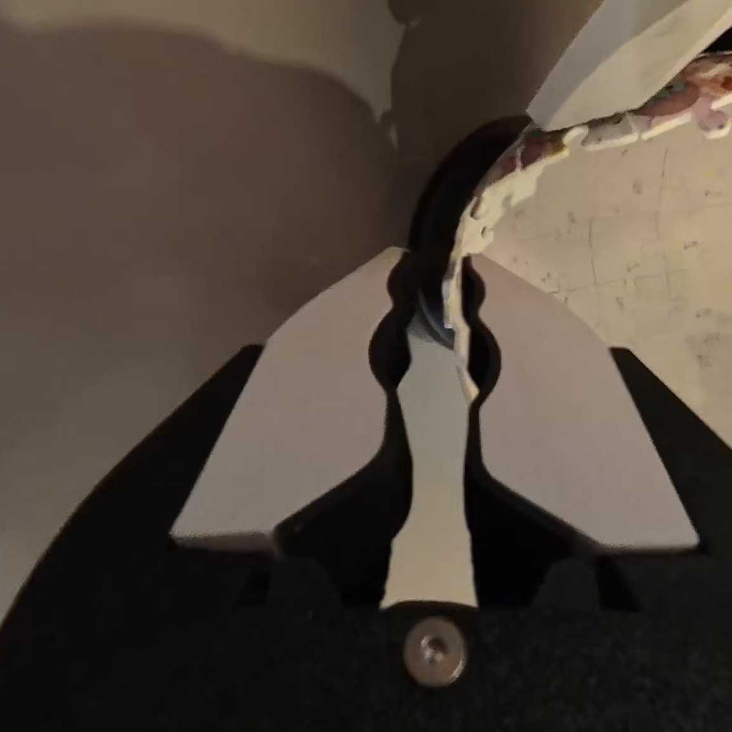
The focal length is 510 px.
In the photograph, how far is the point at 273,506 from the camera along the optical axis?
2.80 inches

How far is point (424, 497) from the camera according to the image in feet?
0.728

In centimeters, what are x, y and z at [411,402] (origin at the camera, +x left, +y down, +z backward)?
(-1.9, 1.3, -19.5)

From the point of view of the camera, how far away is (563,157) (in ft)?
0.318

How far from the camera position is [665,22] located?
0.223 ft

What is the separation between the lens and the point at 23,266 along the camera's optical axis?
0.120m

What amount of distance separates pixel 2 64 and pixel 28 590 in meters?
0.095

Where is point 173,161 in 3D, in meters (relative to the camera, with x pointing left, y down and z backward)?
(0.044, -0.049, -0.122)

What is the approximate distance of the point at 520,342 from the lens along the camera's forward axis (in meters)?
0.091

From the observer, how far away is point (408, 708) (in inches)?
1.96

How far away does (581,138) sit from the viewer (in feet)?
0.308

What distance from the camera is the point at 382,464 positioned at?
0.244 feet

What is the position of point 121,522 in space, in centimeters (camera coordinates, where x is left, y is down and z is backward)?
(2.9, 1.9, -7.2)

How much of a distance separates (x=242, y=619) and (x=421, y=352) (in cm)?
13.6
